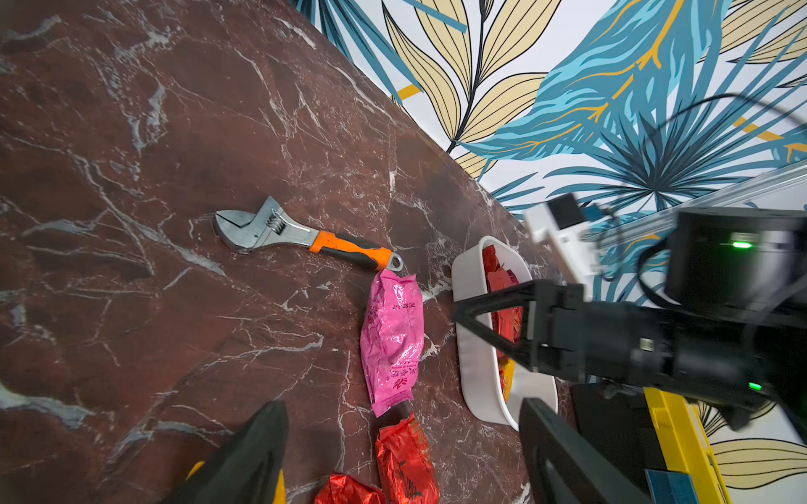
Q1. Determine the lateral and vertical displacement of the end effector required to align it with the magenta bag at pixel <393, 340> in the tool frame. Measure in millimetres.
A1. Left 9 millimetres; down 113 millimetres

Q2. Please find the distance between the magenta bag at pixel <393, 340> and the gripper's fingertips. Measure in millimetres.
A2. About 188 millimetres

